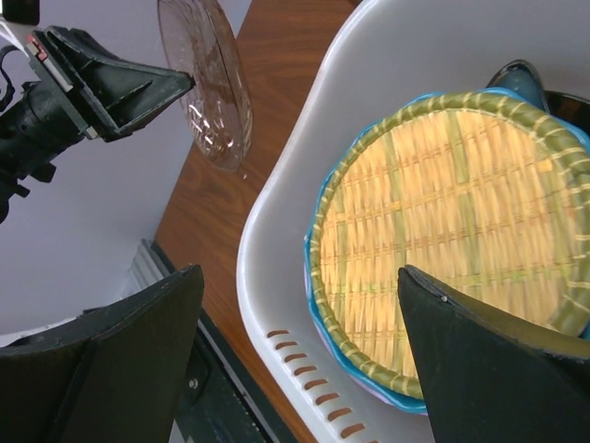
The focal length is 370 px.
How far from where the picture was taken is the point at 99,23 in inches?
23.77

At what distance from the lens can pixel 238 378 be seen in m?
0.490

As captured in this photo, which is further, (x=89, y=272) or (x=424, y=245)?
(x=89, y=272)

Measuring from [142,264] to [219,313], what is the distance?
0.306 m

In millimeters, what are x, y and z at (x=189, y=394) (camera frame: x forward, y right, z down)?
(537, -156, 257)

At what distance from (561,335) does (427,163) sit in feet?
0.553

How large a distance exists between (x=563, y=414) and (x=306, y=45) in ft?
1.872

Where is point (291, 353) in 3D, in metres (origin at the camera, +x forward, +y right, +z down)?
(0.245, -0.002, 0.088)

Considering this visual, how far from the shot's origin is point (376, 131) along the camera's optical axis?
10.02 inches

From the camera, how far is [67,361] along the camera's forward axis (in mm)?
64

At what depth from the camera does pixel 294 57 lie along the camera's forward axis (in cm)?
56.1

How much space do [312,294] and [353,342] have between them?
0.185ft

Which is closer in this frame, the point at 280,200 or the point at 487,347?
the point at 487,347

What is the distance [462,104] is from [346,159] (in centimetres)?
8.6

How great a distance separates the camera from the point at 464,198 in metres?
0.211

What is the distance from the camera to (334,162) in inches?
12.16

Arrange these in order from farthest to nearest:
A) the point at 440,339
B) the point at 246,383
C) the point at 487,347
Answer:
1. the point at 246,383
2. the point at 440,339
3. the point at 487,347

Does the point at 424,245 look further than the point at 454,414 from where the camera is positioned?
Yes

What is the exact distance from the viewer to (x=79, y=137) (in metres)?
0.356

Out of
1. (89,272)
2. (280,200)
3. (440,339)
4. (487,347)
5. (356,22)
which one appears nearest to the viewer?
(487,347)

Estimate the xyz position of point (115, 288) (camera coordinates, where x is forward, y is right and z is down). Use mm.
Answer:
(810, -397, 148)

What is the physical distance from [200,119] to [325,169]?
0.122 metres

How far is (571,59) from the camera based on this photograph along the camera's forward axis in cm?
21.7
